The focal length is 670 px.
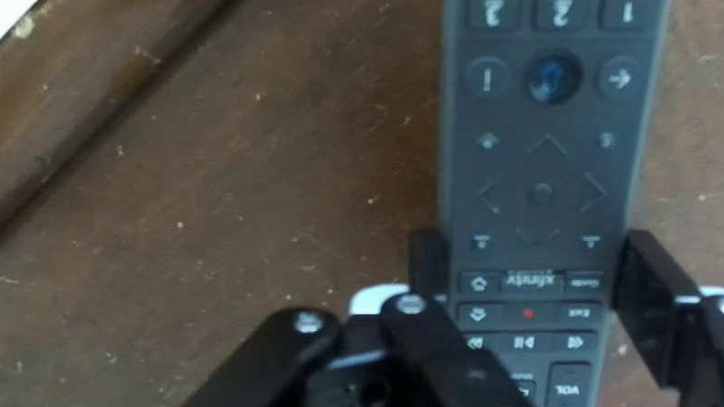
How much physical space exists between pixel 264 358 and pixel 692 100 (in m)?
0.176

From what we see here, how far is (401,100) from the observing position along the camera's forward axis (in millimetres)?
223

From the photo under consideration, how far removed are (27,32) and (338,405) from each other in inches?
5.71

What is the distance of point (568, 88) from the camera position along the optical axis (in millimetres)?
138

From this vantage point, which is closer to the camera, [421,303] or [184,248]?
[421,303]

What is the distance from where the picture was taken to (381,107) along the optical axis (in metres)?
0.223

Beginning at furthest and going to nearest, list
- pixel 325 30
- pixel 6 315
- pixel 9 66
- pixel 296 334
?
pixel 6 315, pixel 325 30, pixel 9 66, pixel 296 334

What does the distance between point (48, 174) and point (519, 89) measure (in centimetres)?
16.0

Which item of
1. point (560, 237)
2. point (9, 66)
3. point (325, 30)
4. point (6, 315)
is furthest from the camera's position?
point (6, 315)

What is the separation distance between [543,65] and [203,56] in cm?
12.5

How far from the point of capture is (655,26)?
13.2cm

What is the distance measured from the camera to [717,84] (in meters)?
0.216

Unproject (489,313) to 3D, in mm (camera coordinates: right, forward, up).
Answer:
(31, 163, -27)

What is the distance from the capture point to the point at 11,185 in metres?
0.219

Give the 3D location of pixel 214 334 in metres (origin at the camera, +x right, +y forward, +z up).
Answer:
(-0.051, 0.241, -0.046)

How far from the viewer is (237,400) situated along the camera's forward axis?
0.100 metres

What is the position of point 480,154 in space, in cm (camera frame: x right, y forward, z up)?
(2.6, 14.6, 1.1)

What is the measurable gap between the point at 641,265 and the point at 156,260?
160 mm

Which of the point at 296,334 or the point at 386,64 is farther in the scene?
the point at 386,64

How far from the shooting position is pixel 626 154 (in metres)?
0.145

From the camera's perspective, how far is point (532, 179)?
148 millimetres

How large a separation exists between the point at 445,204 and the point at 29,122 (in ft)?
0.437

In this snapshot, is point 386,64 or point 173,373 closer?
point 386,64
